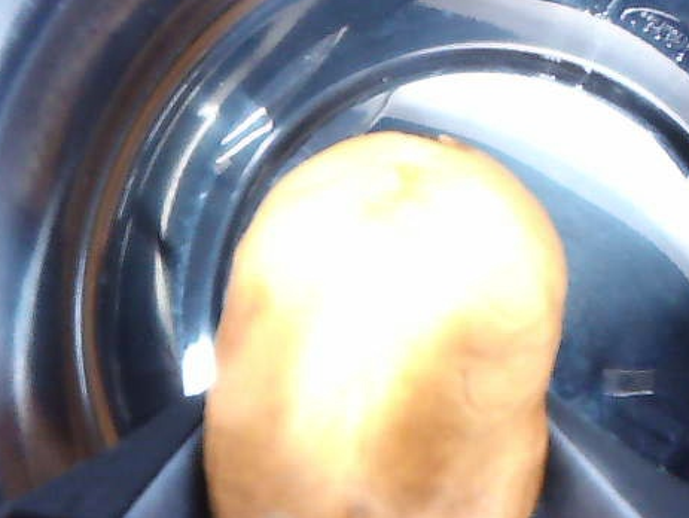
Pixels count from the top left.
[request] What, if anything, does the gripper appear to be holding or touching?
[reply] The gripper appears to be holding a rounded, orange-brown object that resembles a potato.
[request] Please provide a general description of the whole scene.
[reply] A rounded, orange-brown object resembling a potato is in the foreground, between the dark fingers of a gripper, and is partly washed out by bright light. Behind it is a dark, glossy item with curved, ring-like contours and strong reflections.
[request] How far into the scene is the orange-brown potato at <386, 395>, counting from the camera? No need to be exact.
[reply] I'd say 0.08 m.
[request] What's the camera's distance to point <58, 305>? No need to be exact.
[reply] It's 0.15 m away.
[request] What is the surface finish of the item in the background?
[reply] Shiny and reflective
